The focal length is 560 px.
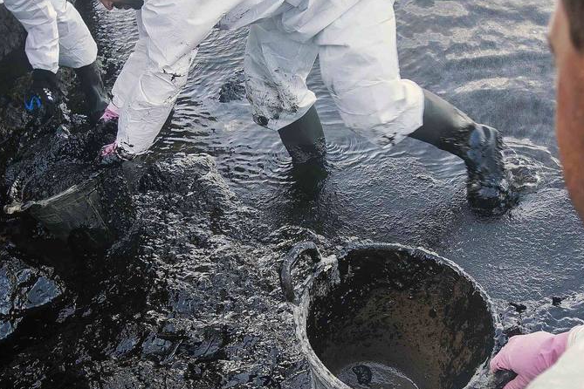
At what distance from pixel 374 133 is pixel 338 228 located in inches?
23.7

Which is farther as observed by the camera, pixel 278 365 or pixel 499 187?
pixel 499 187

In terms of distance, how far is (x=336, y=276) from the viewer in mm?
2111

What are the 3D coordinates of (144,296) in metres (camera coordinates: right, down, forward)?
(-0.80, 0.55, 2.95)

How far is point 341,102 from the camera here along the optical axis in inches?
128

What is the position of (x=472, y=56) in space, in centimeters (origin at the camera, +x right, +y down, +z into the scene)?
(163, -123, 518)

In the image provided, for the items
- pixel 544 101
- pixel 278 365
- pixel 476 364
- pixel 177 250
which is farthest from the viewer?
pixel 544 101

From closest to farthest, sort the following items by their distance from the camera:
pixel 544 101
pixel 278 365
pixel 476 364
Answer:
pixel 476 364
pixel 278 365
pixel 544 101

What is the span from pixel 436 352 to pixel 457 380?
0.90ft

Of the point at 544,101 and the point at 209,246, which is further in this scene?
the point at 544,101

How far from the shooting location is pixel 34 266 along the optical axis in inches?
118

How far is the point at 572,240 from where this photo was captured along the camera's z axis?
3.30 metres

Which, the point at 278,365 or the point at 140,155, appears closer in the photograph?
the point at 278,365

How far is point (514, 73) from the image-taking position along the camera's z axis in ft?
16.1

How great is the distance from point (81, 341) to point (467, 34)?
4.50 metres

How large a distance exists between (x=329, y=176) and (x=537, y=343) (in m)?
2.04

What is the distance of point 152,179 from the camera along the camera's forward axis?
3.71 metres

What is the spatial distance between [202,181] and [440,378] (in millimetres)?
2107

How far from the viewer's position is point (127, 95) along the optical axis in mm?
3317

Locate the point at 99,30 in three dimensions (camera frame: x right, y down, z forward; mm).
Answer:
(-2068, -1747, 6179)

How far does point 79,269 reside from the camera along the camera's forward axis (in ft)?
10.1

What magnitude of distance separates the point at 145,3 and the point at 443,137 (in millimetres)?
1844

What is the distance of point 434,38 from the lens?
5470 mm
